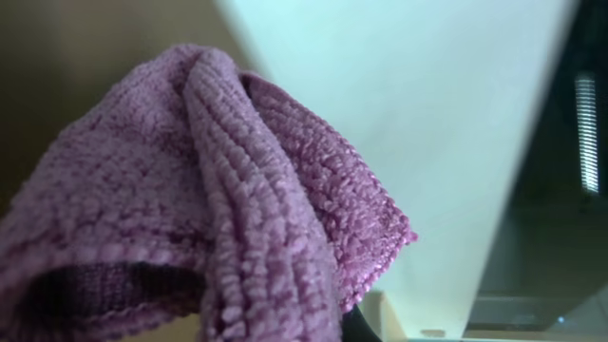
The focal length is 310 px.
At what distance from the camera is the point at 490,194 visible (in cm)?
62.3

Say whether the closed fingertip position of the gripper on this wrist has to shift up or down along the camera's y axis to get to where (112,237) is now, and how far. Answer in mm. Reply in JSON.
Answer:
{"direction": "up", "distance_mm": 19}

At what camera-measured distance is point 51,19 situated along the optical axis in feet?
0.558

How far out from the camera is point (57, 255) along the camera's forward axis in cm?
6.3

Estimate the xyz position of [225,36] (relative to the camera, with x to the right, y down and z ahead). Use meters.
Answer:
(-0.095, -0.157, 0.357)

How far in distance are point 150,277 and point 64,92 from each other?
14.7 cm

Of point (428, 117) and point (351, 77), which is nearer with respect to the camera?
point (351, 77)

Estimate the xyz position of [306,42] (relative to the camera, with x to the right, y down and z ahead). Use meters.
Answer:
(-0.001, -0.166, 0.395)

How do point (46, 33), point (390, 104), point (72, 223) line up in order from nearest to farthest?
point (72, 223) → point (46, 33) → point (390, 104)

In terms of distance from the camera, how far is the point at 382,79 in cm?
43.5

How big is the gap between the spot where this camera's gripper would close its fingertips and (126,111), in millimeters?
77

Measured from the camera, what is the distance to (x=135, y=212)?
0.074 m

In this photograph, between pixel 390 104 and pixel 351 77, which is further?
pixel 390 104

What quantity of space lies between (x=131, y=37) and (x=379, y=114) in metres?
0.355

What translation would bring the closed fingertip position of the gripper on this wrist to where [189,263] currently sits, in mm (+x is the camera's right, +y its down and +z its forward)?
(-26, -13, -26)

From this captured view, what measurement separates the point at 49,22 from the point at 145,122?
0.136 m

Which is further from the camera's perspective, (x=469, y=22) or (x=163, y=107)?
(x=469, y=22)

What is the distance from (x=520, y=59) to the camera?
0.401 metres

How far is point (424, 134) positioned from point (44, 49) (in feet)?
1.582

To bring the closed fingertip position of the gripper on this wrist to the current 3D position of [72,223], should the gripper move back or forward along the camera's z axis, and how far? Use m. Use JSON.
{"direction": "back", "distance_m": 0.028}

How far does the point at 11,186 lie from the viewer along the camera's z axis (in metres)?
0.140

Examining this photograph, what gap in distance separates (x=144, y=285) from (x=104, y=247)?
0.020 m

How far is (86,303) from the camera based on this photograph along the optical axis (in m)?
0.076

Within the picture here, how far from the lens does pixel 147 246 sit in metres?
0.070

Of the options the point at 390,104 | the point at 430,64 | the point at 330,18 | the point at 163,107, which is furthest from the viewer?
the point at 390,104

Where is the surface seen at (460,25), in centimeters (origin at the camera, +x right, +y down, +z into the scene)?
(18.8, -18.0, 37.6)
